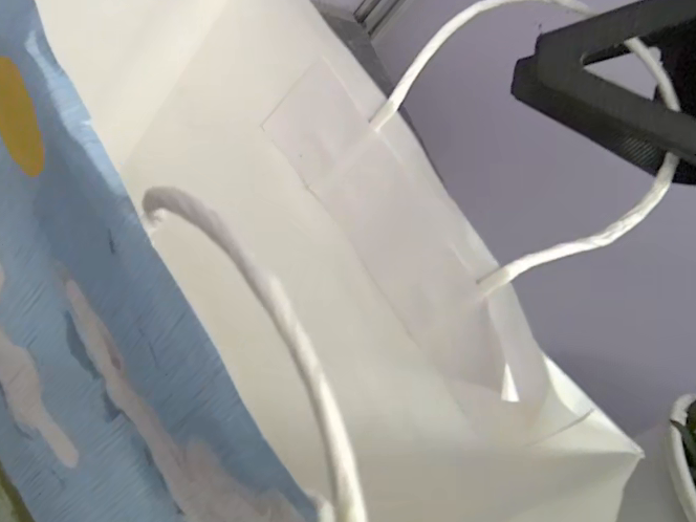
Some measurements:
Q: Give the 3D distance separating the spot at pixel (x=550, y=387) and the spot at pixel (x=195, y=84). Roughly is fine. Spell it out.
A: Fifteen centimetres.
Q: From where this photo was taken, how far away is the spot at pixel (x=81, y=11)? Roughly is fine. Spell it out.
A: Nineteen centimetres.
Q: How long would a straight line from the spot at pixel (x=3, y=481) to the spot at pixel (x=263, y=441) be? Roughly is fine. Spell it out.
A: Fourteen centimetres.
